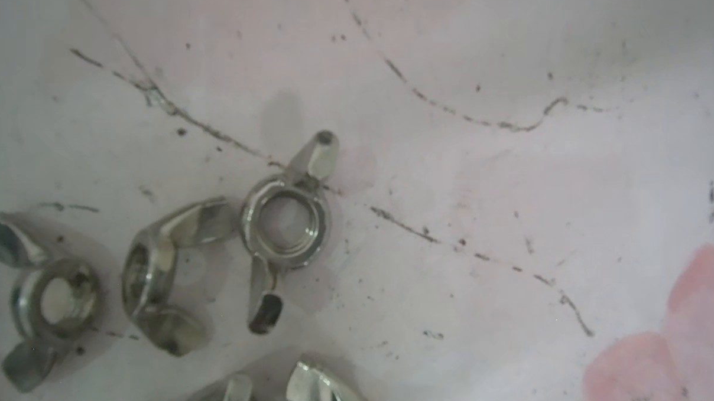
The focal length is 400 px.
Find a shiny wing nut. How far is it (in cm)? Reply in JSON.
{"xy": [201, 224], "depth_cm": 8.6}
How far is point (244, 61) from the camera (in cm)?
9.0
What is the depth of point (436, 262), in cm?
10.7
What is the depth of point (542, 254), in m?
0.115
